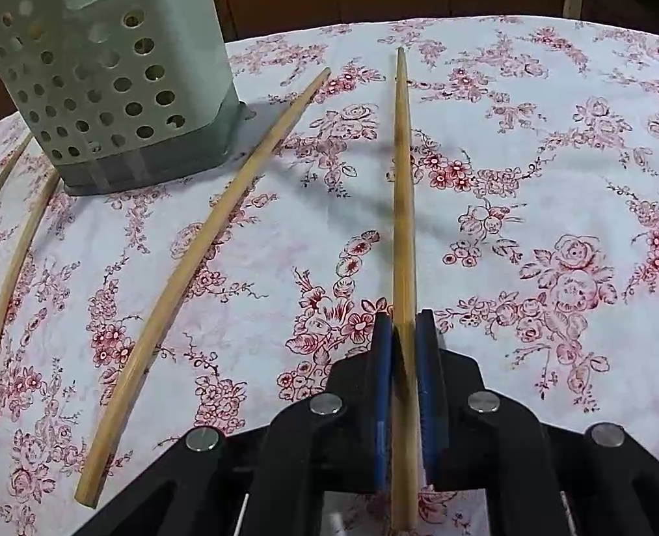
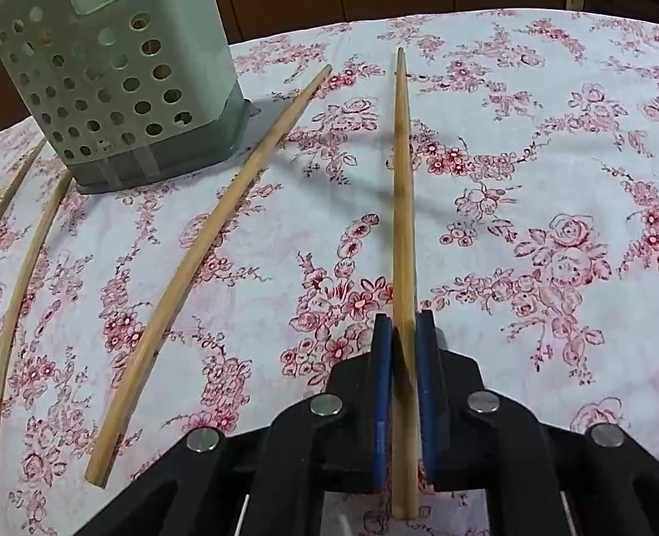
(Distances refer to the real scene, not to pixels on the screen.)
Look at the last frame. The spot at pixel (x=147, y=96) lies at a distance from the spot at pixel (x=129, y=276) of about 0.09 m.
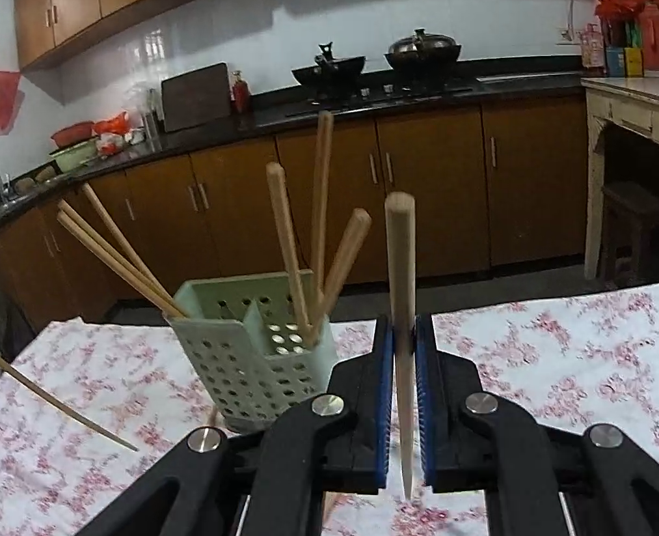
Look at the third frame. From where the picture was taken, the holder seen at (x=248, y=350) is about 0.31 m away.
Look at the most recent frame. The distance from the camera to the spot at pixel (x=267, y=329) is 0.38 m.
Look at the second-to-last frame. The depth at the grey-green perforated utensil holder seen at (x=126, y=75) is 0.17 m.
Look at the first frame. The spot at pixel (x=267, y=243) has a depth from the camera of 0.17 m.
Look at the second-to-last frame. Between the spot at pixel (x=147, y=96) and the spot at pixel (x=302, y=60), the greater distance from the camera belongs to the spot at pixel (x=302, y=60).
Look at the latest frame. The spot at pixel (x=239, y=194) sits 1.59 m from the camera.
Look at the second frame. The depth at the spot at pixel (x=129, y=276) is 0.18 m.
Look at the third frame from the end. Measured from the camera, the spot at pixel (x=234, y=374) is 0.14 m away.
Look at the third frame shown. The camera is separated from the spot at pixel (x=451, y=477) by 0.07 m.
